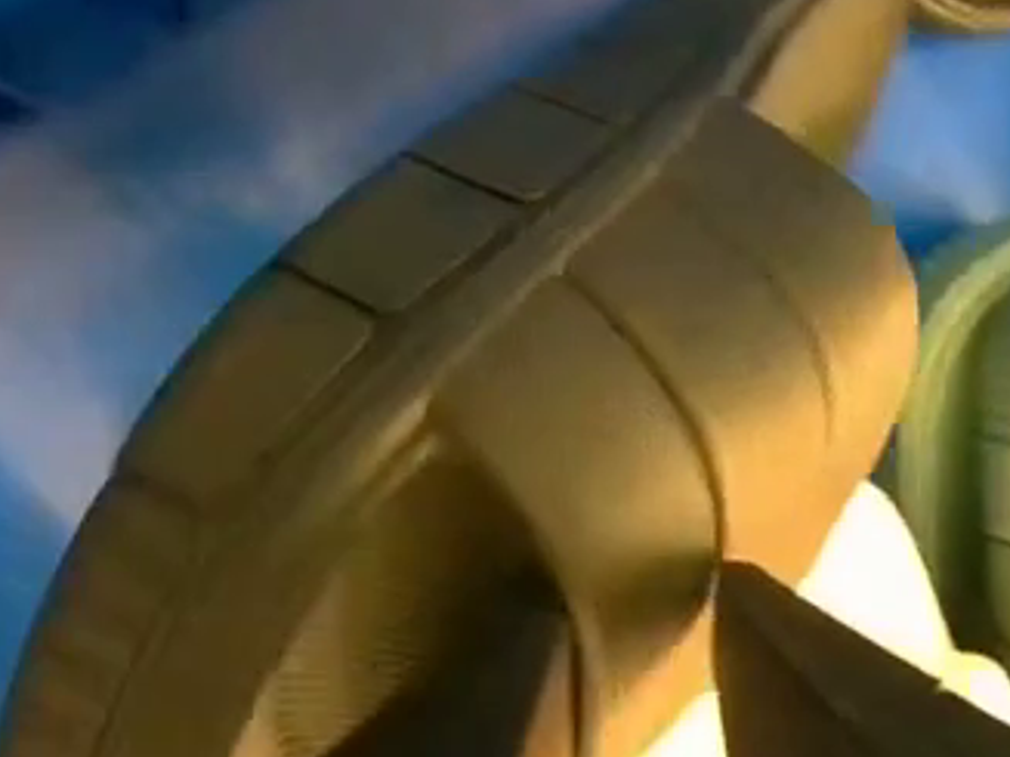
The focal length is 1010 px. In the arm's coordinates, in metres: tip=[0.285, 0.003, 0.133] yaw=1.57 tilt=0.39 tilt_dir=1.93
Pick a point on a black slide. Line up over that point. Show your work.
Black slide: at (511, 468)
Spot straight below the gripper: (666, 601)
Gap right in the picture ≈ -0.020 m
Gap up in the picture ≈ 0.018 m
Picture right, in the arm's axes = (cos(yaw), sin(yaw)) = (cos(1.57), sin(1.57)) = (0.001, 1.000)
Picture up, in the arm's axes = (-sin(yaw), cos(yaw)) = (-1.000, 0.001)
Move = gap right × picture right + gap up × picture up = -0.020 × (0.001, 1.000) + 0.018 × (-1.000, 0.001) = (-0.018, -0.020) m
Goal = tip + move = (0.285, 0.003) + (-0.018, -0.020) = (0.267, -0.017) m
Distance to move = √((-0.018)² + (-0.020)²) = 0.027 m
Lined up already (within 0.02 m)? 0.027 ≥ 0.02, so no
